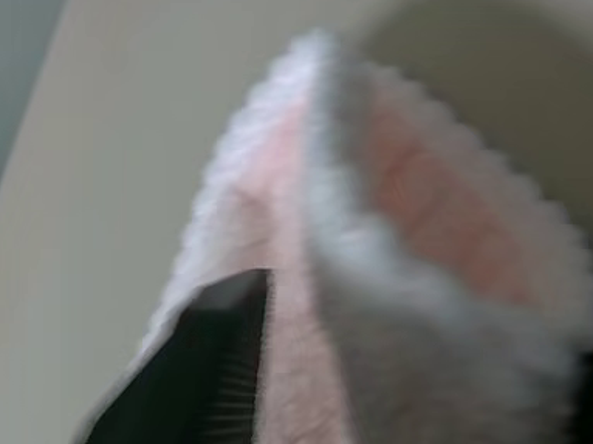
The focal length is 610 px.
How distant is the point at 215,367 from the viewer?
0.236ft

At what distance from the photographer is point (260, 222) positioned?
13.2 cm

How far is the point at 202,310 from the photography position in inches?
3.17

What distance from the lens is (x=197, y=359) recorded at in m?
0.07

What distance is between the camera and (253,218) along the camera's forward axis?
0.438 ft

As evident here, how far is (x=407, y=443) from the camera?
0.261 ft

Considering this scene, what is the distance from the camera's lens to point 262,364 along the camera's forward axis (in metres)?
0.08
